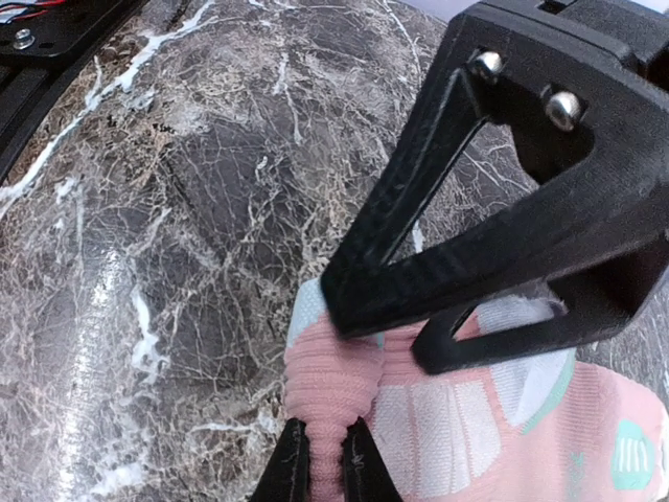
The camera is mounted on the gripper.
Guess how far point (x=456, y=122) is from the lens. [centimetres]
about 7.3 centimetres
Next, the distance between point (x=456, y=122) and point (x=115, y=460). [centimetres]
about 13.1 centimetres
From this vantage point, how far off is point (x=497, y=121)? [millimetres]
about 72 millimetres
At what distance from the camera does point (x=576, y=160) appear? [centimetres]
about 5.3 centimetres
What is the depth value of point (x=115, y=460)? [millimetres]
about 83 millimetres
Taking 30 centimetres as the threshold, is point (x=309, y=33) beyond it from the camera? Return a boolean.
false
